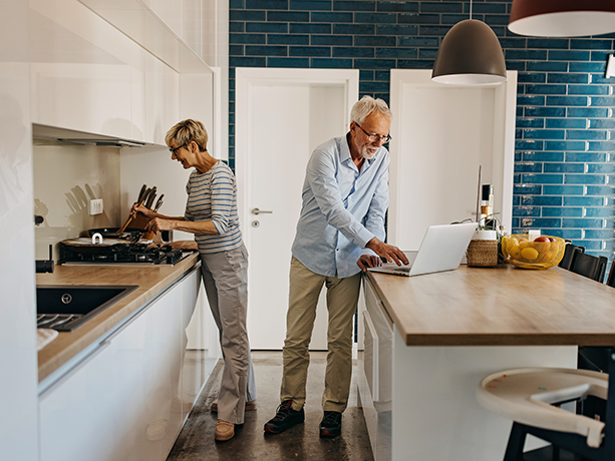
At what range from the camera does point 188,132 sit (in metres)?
2.82

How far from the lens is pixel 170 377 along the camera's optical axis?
2571 millimetres

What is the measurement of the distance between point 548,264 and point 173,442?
6.35 feet

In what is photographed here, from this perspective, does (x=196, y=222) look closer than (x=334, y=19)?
Yes

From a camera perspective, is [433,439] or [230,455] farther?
[230,455]

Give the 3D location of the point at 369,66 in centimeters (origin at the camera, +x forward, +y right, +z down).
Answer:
(413, 45, -118)

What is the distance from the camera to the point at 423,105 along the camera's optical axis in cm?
427

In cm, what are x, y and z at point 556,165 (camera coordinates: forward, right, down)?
(415, 183, -48)

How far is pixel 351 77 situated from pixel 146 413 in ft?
9.13

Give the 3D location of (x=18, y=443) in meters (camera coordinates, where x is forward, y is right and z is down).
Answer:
(1.25, -0.61, 0.45)

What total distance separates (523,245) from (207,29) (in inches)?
89.5

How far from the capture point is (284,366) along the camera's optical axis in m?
3.04

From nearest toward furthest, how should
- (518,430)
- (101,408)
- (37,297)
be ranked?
(518,430), (101,408), (37,297)

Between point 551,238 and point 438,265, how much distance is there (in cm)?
72

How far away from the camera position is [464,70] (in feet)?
8.62

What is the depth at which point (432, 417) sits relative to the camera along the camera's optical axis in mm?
1730

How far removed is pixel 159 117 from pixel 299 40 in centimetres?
139

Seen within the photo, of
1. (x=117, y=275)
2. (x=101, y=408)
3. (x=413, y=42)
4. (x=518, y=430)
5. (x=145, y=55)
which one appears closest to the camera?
(x=518, y=430)

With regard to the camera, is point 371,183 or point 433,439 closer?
point 433,439

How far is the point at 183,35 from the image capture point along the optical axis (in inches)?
118

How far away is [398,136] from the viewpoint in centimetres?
424

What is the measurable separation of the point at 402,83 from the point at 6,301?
3.45 m

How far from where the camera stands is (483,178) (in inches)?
169
